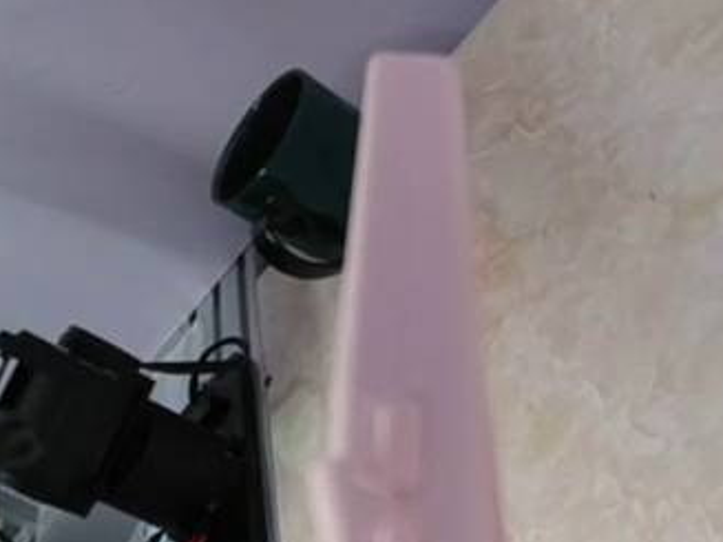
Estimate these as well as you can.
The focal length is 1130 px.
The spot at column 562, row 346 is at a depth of 453 mm.
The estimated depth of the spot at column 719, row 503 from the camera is 346 mm.
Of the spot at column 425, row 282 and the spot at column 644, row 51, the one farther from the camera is the spot at column 644, row 51.
